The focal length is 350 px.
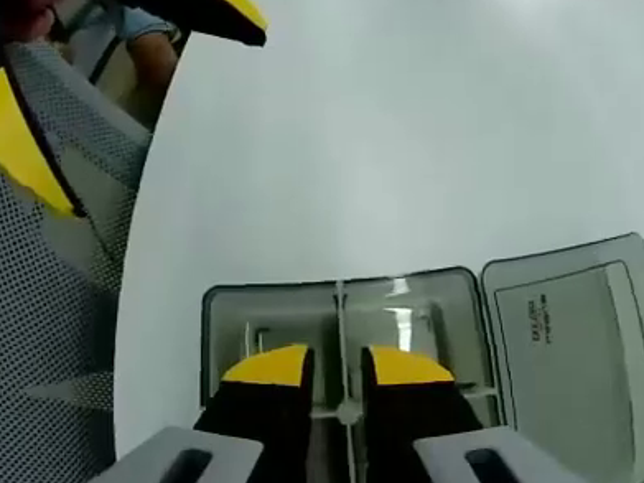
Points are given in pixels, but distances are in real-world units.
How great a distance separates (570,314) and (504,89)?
0.200 metres

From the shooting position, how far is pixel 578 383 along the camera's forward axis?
131 mm

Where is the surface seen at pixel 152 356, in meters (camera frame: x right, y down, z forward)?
(-0.098, 0.071, 0.181)

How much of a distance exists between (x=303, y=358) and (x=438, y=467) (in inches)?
2.19

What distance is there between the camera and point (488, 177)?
0.707ft

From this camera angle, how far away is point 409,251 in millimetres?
199

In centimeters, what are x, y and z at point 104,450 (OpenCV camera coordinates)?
(-15.0, 15.5, 17.9)

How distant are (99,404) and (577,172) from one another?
38.5cm

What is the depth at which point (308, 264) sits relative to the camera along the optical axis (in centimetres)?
19.9

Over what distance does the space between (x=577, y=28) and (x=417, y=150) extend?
1.110 ft

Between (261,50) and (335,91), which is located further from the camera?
(261,50)

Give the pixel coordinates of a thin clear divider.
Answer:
(341,315)

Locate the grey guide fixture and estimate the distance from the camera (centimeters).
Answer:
(266, 327), 18.3 centimeters

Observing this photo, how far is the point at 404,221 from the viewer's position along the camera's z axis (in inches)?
8.15

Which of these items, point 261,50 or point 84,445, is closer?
point 84,445

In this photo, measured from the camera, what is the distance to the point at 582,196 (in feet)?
0.667

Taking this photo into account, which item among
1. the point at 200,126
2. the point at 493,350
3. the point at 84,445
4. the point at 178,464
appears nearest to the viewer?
the point at 178,464

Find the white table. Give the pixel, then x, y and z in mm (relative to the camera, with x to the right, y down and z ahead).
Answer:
[463, 71], at (125, -144, 260)

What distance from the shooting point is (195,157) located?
23.8 cm

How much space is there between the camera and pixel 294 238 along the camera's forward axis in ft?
0.680
